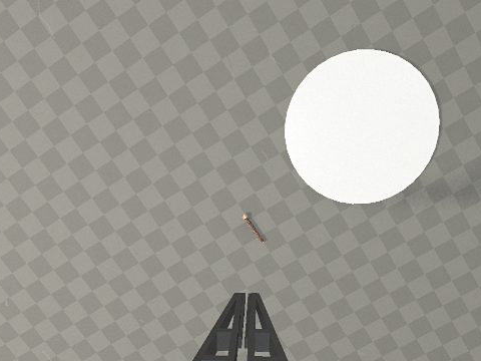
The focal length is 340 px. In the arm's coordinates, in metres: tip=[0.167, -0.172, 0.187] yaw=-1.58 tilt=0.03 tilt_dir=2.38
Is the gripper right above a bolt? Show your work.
Bolt: at (253, 228)
Spot straight below the gripper: (255, 221)
Offset right in the image ~ -0.002 m
Offset up in the image ~ -0.004 m
Image right, in the arm's axes = (cos(yaw), sin(yaw)) = (cos(-1.58), sin(-1.58)) = (-0.009, -1.000)
Image up, in the arm's axes = (-sin(yaw), cos(yaw)) = (1.000, -0.009)
Move = offset right * image right + offset up * image up = -0.002 * (-0.009, -1.000) + (-0.004) * (1.000, -0.009) = (-0.004, 0.002) m
New position = tip + move = (0.167, -0.172) + (-0.004, 0.002) = (0.163, -0.170) m
Distance to move = sqrt((-0.004)**2 + 0.002**2) = 0.004 m
Lined up (within 0.02 m)? 0.004 < 0.02, so yes
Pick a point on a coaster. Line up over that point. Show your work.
Coaster: at (362, 126)
Spot straight below the gripper: (255, 221)
Offset right in the image ~ 0.072 m
Offset up in the image ~ 0.070 m
Image right, in the arm's axes = (cos(yaw), sin(yaw)) = (cos(-1.58), sin(-1.58)) = (-0.009, -1.000)
Image up, in the arm's axes = (-sin(yaw), cos(yaw)) = (1.000, -0.009)
Move = offset right * image right + offset up * image up = 0.072 * (-0.009, -1.000) + 0.070 * (1.000, -0.009) = (0.069, -0.073) m
New position = tip + move = (0.167, -0.172) + (0.069, -0.073) = (0.236, -0.245) m
Distance to move = sqrt(0.069**2 + (-0.073)**2) = 0.100 m
Lined up before the move (within 0.02 m)? 0.100 >= 0.02, so no
